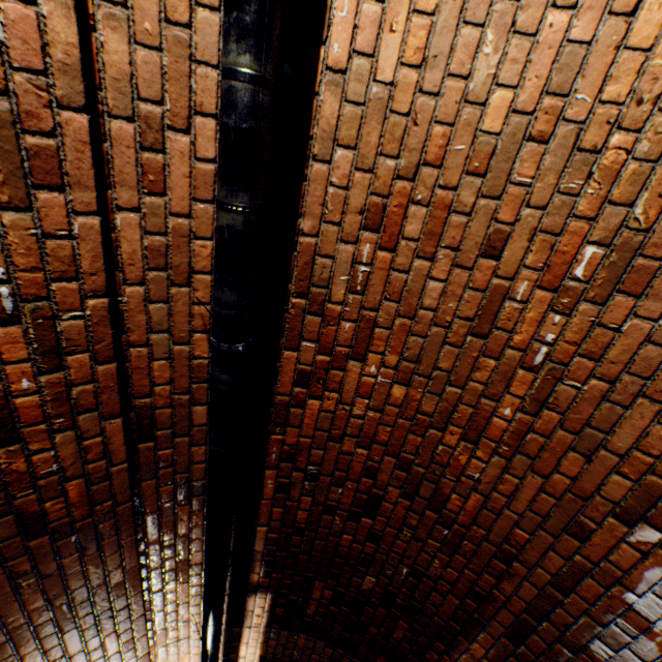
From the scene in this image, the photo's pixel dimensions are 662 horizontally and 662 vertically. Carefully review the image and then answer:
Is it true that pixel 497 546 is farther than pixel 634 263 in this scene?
Yes

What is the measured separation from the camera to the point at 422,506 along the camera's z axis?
2.20m

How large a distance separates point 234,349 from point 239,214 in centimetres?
49

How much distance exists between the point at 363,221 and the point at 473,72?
67cm

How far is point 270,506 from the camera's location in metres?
2.41

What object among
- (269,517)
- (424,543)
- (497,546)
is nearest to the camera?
(497,546)

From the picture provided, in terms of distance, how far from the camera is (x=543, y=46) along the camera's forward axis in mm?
1197

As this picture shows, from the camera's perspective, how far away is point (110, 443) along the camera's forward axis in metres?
1.63

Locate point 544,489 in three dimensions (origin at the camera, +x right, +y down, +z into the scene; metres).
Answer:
(1.15, 0.85, 1.78)

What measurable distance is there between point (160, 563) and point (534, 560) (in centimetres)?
250

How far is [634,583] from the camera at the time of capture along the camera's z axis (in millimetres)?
1613

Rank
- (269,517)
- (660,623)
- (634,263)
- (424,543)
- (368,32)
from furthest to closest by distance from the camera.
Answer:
(269,517) > (424,543) > (660,623) > (634,263) > (368,32)

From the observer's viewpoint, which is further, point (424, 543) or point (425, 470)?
point (424, 543)

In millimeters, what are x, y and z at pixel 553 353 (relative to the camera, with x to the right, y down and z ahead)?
(1052, 105, 1562)

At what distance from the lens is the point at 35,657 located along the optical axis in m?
1.98

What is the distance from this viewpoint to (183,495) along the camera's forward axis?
7.14 ft

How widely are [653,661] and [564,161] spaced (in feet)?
7.86

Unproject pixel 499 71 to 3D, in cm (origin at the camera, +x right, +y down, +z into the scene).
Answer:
(63, -98, 125)

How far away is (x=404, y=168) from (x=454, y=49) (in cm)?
42

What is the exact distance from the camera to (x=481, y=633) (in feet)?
7.48

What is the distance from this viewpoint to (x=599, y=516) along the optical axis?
165cm

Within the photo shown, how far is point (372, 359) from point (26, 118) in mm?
1627

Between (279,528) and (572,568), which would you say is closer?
(572,568)
